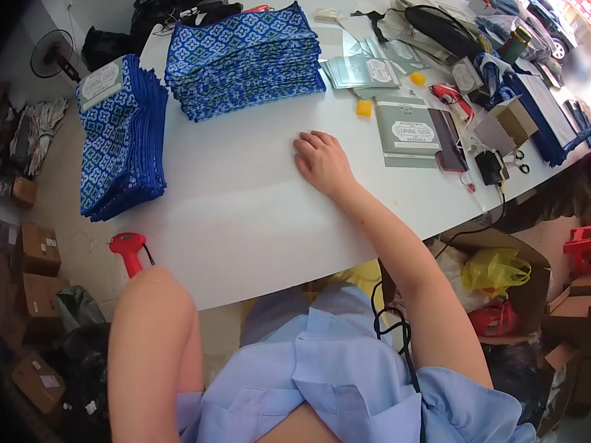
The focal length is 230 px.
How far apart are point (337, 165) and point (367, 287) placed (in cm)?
31.0

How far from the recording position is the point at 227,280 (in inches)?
15.55

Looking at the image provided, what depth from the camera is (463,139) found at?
16.60 inches

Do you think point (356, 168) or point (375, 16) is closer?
point (356, 168)

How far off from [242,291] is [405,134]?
17.50 inches

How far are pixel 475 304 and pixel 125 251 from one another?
1.35 meters

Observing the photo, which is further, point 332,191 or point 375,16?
point 375,16

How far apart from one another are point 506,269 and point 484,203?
0.71m

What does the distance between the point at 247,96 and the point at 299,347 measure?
470mm

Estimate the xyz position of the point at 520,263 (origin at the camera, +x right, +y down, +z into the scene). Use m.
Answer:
(1.001, 0.201, 0.665)

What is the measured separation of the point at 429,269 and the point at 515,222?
4.702 ft

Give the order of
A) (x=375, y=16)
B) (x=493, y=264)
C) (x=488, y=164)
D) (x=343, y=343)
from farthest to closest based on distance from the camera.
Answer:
(x=493, y=264)
(x=375, y=16)
(x=488, y=164)
(x=343, y=343)

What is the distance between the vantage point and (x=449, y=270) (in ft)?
2.96

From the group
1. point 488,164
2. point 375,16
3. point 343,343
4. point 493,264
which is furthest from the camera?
point 493,264

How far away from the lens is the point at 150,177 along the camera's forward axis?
0.35m

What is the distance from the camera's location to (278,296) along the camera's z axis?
1.798 feet

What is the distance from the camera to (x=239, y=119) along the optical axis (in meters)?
0.48

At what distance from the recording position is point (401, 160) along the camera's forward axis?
427mm

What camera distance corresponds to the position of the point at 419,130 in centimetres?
42.4

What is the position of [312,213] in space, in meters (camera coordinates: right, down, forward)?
(0.029, -0.013, 0.396)

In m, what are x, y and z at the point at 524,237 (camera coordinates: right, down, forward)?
(1.389, 0.109, 0.903)

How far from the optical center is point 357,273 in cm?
54.2
